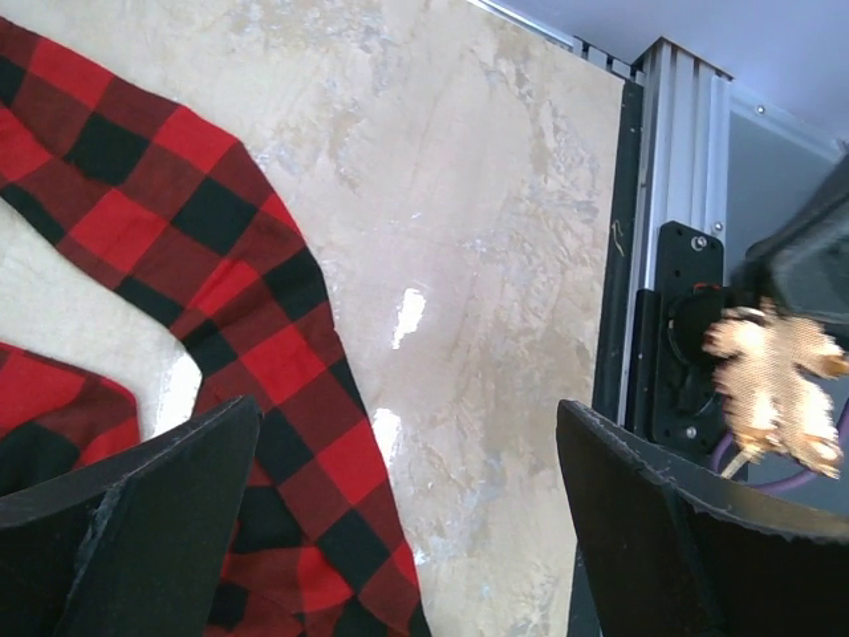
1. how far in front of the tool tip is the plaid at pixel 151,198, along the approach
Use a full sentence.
Along the gripper's pointing direction, the plaid at pixel 151,198 lies ahead of the fingertips by 0.185 meters.
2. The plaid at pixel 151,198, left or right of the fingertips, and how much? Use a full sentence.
Taken left-right from the claw, the plaid at pixel 151,198 is located 0.162 meters to the left.
